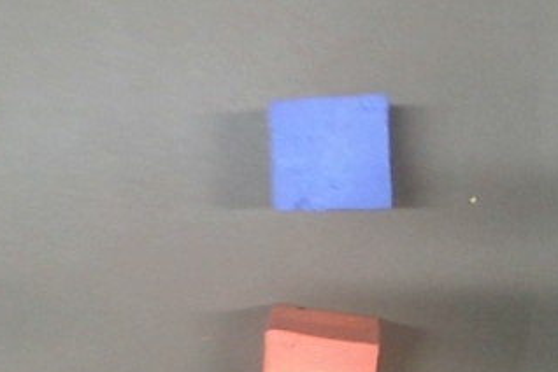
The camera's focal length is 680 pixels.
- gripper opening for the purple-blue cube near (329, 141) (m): 0.060
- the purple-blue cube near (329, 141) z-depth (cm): 35.5
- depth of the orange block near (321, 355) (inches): 14.3
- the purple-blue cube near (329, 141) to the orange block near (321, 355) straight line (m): 0.114
